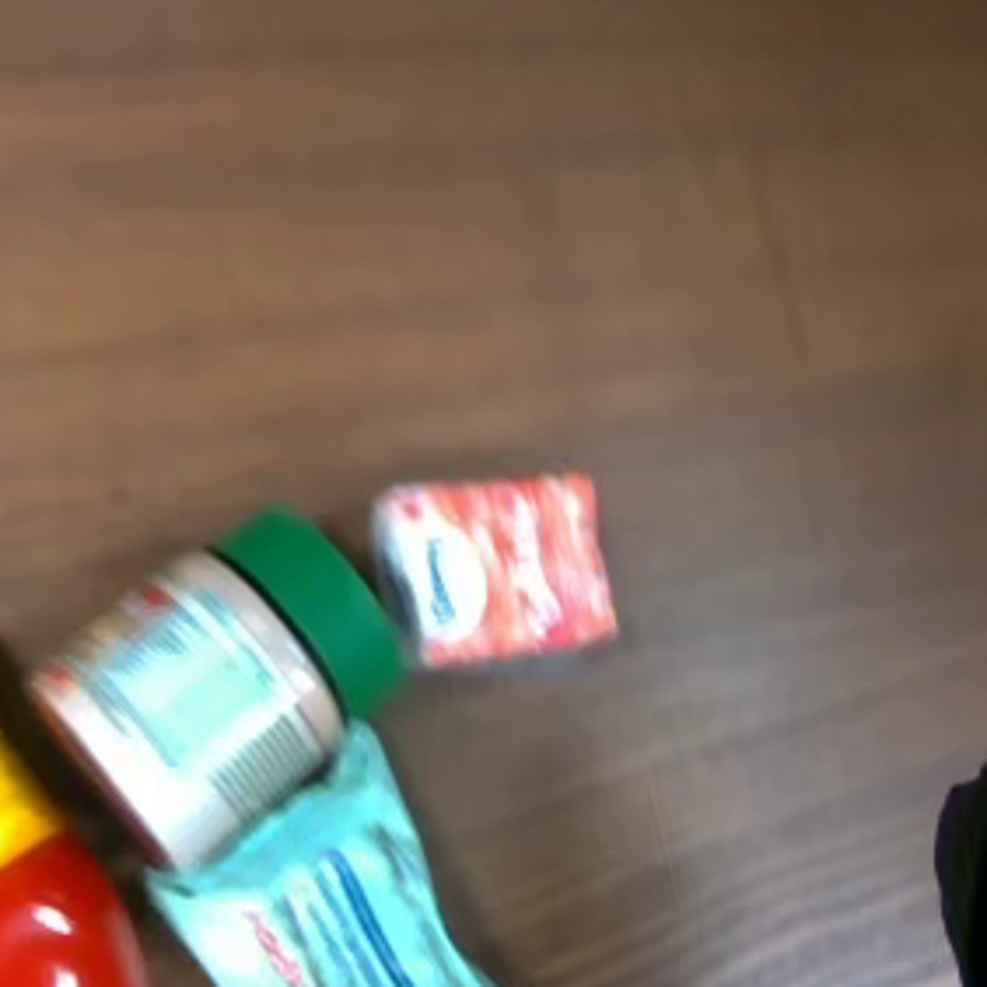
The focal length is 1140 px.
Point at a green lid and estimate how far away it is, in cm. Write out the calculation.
Pixel: (278, 551)
Edges: (252, 519), (391, 691)
Apparent span = √((391 − 252)² + (691 − 519)²) = 221 px
Actual span ≈ 6.1 cm
Distance from the camera = focal length × actual span ÷ apparent span = 1140 × 6.1 ÷ 221 = 31.5 cm
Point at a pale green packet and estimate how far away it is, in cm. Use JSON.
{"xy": [309, 925], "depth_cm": 30.8}
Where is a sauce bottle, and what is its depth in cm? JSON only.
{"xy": [8, 960], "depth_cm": 26.0}
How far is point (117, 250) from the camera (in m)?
0.378
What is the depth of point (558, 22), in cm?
46.8
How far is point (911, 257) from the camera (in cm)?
50.0
